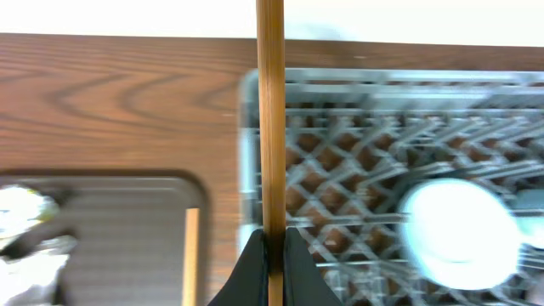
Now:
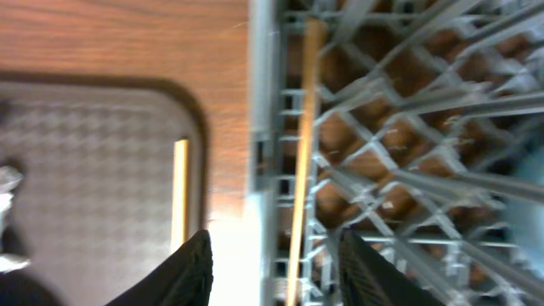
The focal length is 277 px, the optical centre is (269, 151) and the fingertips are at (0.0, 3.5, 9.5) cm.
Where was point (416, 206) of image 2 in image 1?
[347, 240]
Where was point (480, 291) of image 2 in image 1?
[393, 294]
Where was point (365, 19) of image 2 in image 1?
[300, 131]
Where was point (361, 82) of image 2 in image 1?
[302, 165]
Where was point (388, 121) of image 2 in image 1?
[322, 187]
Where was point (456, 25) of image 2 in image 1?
[350, 132]
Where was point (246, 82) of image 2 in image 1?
[234, 170]
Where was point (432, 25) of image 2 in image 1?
[337, 132]
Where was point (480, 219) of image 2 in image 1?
[386, 245]
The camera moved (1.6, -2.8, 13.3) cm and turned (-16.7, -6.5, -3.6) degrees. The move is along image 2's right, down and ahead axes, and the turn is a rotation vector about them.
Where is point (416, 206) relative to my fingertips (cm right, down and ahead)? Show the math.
In image 1: (347, 240)
Lens distortion: small
Without the rotation = (347, 240) rotated by (16.7, 6.5, 3.6) degrees = (374, 164)
Parallax in x = 374 − 416 = -42 px
Pixels from centre = 374 − 269 = 105 px
Depth = (focal length × move right − pixels from centre × move ahead) ÷ parallax = (277 × 1.6 − 105 × 13.3) ÷ (-42) = (443.2 − 1396.5) ÷ (-42) = -953.3 ÷ (-42) = 22.7 cm
Right of the camera ≈ 12.2 cm
Down from the camera ≈ 4.5 cm
From the fingertips = (right, down, depth) − fingertips = (12.2, 4.5, 22.7) − (0.0, 3.5, 9.5) = (12.2, 1.0, 13.2) cm
Between the fingers? no
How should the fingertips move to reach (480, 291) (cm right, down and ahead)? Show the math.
In image 1: (393, 294)
Lens distortion: small
Without the rotation = (393, 294) rotated by (16.7, 6.5, 3.6) degrees = (411, 215)
Parallax in y = 215 − 291 = -76 px
Pixels from centre = 215 − 151 = 64 px
Depth = (focal length × move down − pixels from centre × move ahead) ÷ parallax = (277 × (-2.8) − 64 × 13.3) ÷ (-76) = (-775.6 − 851.2) ÷ (-76) = -1626.8 ÷ (-76) = 21.4 cm
Right of the camera ≈ 16.5 cm
Down from the camera ≈ 11.0 cm
From the fingertips = (right, down, depth) − fingertips = (16.5, 11.0, 21.4) − (0.0, 3.5, 9.5) = (16.5, 7.5, 11.9) cm
Between the fingers? no
